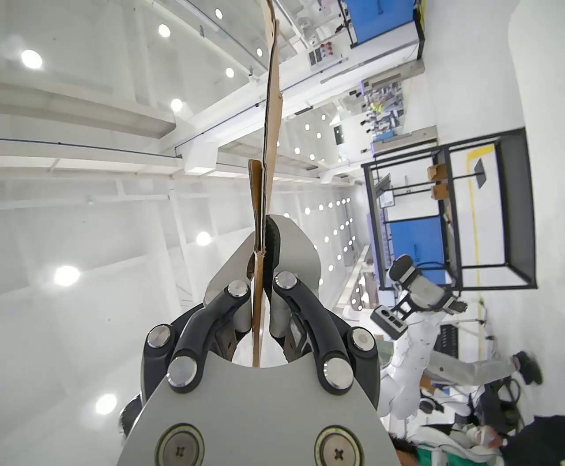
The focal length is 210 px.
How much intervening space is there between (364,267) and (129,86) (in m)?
6.770

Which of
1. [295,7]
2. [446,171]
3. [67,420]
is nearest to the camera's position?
[446,171]

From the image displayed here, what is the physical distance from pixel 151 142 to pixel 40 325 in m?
2.718

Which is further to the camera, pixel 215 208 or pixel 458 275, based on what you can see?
pixel 215 208

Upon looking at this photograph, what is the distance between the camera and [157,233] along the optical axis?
3161 millimetres

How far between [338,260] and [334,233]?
867mm

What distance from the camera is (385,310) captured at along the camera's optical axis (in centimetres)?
44.5

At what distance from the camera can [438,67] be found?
275.6 cm

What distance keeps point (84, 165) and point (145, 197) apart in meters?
0.776

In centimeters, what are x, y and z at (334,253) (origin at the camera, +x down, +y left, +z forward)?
(70.8, -216.7, 668.3)

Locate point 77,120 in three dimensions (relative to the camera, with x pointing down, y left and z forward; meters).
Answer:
(-1.421, 2.355, 2.588)

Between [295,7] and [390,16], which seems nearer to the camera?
[390,16]

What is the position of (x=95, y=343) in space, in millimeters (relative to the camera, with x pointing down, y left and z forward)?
(1334, 2032, 2525)

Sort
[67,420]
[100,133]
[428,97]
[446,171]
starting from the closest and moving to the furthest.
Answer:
[446,171] → [67,420] → [100,133] → [428,97]

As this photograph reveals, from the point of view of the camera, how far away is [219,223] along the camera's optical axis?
3929mm

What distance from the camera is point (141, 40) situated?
304.0 centimetres

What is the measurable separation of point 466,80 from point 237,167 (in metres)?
3.457

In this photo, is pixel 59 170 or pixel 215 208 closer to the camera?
pixel 59 170

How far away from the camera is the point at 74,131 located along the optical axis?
2590mm

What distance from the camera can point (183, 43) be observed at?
11.874 feet

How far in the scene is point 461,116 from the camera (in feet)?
7.739

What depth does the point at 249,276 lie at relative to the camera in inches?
3.84

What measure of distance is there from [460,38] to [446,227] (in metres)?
2.498
